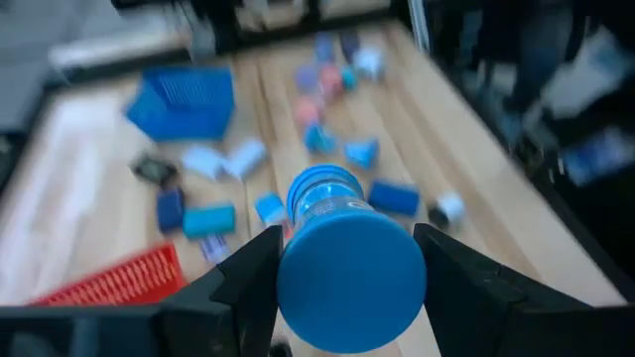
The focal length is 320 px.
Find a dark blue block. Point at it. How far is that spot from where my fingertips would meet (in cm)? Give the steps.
Where the fingertips would meet: pixel (350, 237), depth ≈ 11.0 cm
Dark blue block: pixel (393, 197), depth ≈ 40.2 cm
Forward = object depth - fingertip depth = 40.2 - 11.0 = 29.2 cm
Right of the fingertips ≈ 8.1 cm
Down from the fingertips ≈ 0.1 cm
Distance = sqrt(forward^2 + right^2 + down^2) = sqrt(29.2^2 + 8.1^2 + 0.1^2) = 30.3 cm
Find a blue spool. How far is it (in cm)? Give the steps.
Pixel: (351, 272)
Edges: (284, 253), (425, 269)
Size in the image = sqrt((425 - 284)^2 + (269 - 253)^2) = 142 px
Actual size ≈ 3.9 cm
Depth = focal length * actual size / size in the image = 320 * 3.9 / 142 = 8.8 cm
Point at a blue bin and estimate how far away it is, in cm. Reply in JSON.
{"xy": [169, 100], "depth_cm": 56.3}
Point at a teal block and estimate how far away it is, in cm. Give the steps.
Pixel: (208, 221)
Edges: (183, 225), (234, 217)
Size in the image = sqrt((234 - 183)^2 + (225 - 217)^2) = 52 px
Actual size ≈ 6.5 cm
Depth = focal length * actual size / size in the image = 320 * 6.5 / 52 = 40.0 cm
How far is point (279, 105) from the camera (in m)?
0.556
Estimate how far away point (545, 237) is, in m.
0.368
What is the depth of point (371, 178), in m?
0.443
